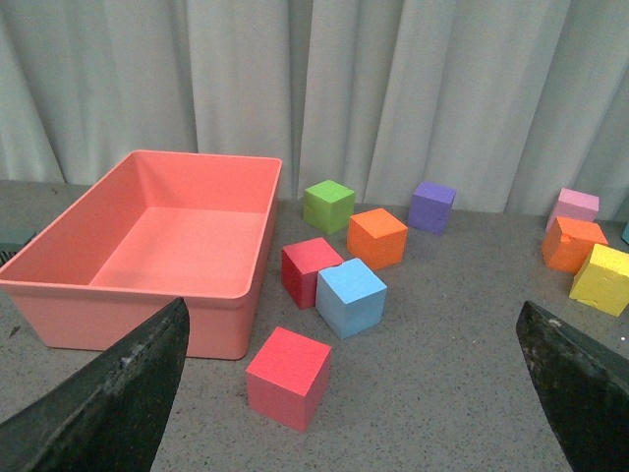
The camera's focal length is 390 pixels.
width (the resting blue block near (350, 292)) = 8.5 cm
